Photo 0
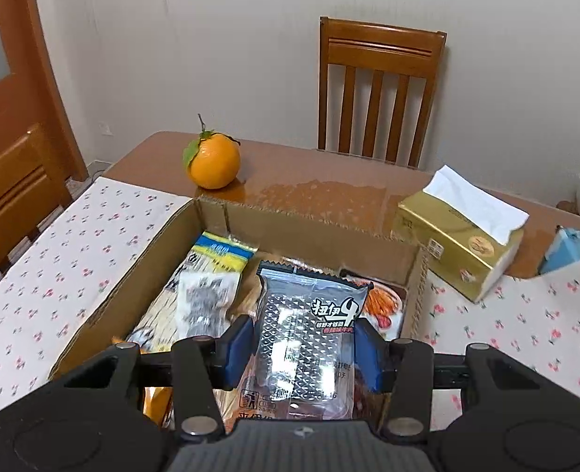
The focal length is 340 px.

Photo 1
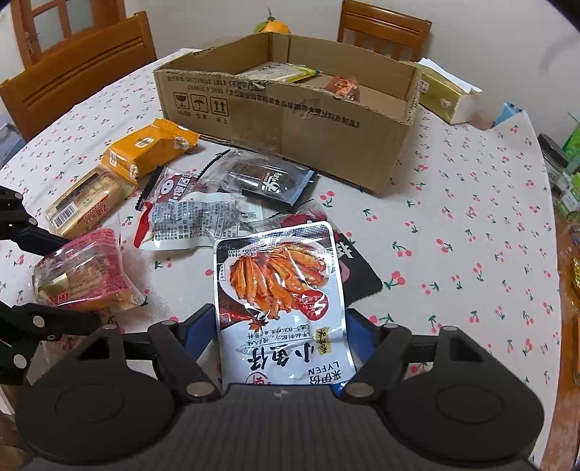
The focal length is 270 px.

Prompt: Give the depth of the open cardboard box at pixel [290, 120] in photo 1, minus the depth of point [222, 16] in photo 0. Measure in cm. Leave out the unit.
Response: -86.8

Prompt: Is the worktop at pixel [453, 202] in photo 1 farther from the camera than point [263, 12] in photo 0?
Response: no

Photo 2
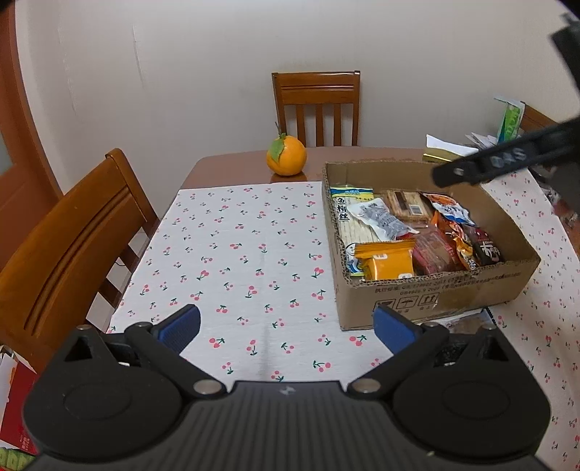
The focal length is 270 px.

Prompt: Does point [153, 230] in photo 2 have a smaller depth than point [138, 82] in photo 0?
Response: yes

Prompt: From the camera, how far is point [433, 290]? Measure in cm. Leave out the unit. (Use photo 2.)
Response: 22.4

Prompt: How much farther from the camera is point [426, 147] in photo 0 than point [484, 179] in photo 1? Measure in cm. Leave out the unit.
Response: 86.8

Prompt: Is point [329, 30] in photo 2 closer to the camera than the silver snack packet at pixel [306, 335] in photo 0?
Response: no

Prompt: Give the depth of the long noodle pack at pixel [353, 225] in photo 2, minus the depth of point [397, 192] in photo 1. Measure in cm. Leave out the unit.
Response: 11.5

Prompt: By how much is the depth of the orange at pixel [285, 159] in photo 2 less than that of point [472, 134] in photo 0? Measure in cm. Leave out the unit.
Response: 53.9

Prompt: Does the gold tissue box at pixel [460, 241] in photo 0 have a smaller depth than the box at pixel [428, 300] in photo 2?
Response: no

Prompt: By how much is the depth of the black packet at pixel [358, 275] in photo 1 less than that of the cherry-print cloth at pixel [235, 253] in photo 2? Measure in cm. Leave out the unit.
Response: 20.0

